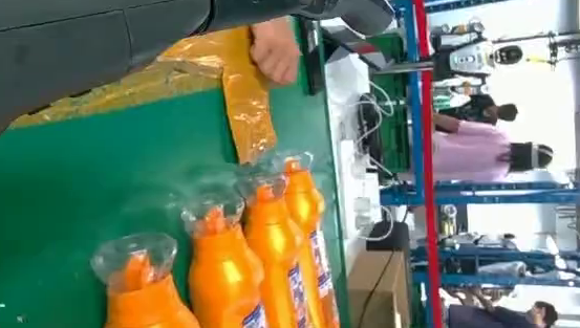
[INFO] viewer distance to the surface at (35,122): 0.293m.
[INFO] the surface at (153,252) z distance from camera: 0.343m.
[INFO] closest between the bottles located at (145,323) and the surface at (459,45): The bottles located at (145,323).
